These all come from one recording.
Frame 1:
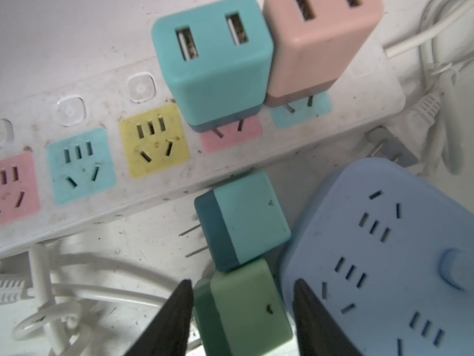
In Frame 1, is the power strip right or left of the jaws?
left
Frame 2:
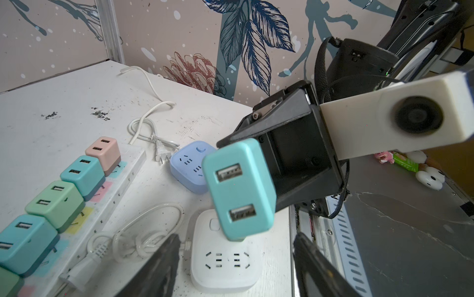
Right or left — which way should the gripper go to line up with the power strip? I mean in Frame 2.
left
